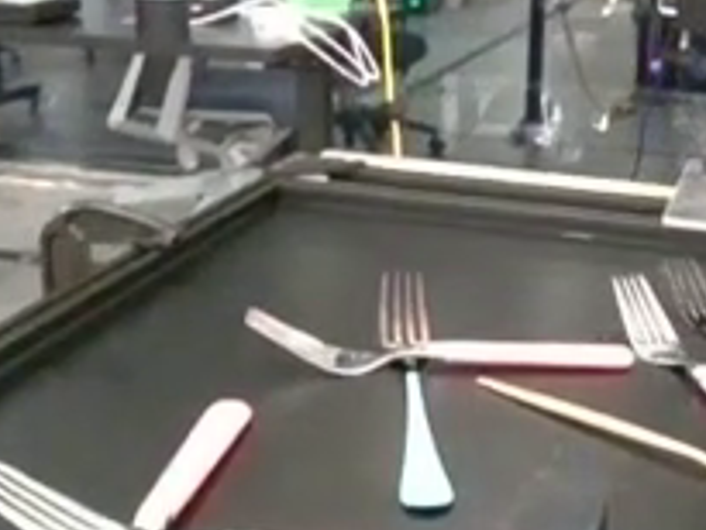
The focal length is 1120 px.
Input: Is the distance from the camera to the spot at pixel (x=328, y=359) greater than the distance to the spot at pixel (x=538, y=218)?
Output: no
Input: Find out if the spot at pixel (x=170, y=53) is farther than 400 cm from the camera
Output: no
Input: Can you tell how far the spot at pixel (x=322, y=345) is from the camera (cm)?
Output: It's roughly 57.2 cm from the lens.
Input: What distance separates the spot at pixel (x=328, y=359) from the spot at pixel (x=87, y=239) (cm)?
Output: 20.9 cm or so.
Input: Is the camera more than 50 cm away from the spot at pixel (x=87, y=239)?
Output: yes
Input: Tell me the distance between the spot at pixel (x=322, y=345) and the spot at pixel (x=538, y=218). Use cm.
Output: Straight line: 25.7 cm.
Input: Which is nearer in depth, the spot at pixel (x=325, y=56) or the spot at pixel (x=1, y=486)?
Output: That would be the spot at pixel (x=1, y=486).
